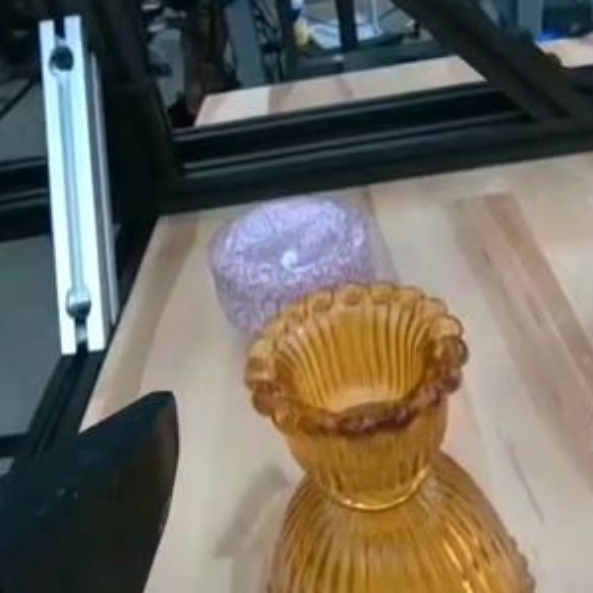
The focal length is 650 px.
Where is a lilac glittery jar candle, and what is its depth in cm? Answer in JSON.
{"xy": [292, 248], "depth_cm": 23.7}
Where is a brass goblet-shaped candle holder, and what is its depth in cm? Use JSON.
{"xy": [401, 590], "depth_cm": 13.3}
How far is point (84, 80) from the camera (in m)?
0.287
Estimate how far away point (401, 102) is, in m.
0.380
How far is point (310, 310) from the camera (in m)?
0.121
